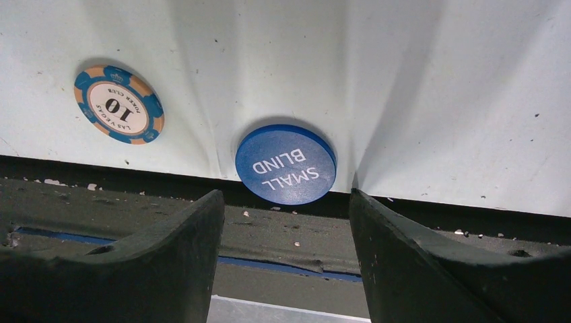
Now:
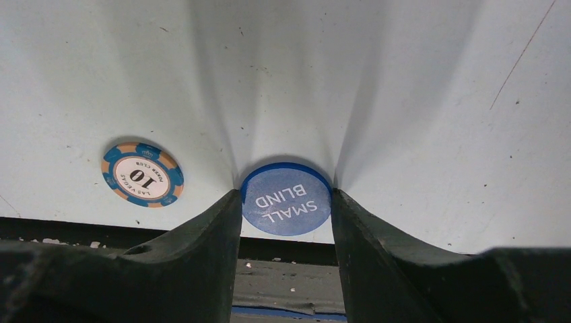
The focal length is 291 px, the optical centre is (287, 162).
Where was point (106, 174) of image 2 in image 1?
[81, 105]
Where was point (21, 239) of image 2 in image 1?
[25, 179]
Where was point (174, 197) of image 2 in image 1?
[155, 132]
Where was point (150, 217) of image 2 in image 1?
[137, 155]
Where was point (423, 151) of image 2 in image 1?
[449, 64]
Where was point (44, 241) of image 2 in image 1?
[46, 181]
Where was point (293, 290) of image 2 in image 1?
[297, 244]
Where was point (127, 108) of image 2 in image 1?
[85, 19]
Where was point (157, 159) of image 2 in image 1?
[128, 85]
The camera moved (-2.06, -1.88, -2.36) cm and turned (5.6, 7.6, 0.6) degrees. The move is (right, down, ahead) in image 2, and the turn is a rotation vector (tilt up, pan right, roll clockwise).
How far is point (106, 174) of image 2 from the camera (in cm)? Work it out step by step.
Same point in image 1: (81, 105)
Lens distortion: small
With the camera's turn undone = (81, 105) rotated by (-5.6, -7.6, -0.6) degrees = (20, 132)
Disparity in x = 20 - 106 = -86 px
Pixels from centre = 20 - 287 = -267 px
Depth = (focal length × move right - pixels from centre × move ahead) / disparity = (291 × (-2.06) - (-267) × (-2.36)) / (-86) = (-599.46 - 630.12) / (-86) = -1229.58 / (-86) = 14.3 cm
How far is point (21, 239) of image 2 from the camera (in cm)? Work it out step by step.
Same point in image 1: (25, 179)
Lens distortion: small
With the camera's turn undone = (25, 179) rotated by (-5.6, -7.6, -0.6) degrees = (-59, 216)
Disparity in x = -59 - 21 = -80 px
Pixels from centre = -59 - 287 = -346 px
Depth = (focal length × move right - pixels from centre × move ahead) / disparity = (291 × (-2.06) - (-346) × (-2.36)) / (-80) = (-599.46 - 816.56) / (-80) = -1416.02 / (-80) = 17.7 cm
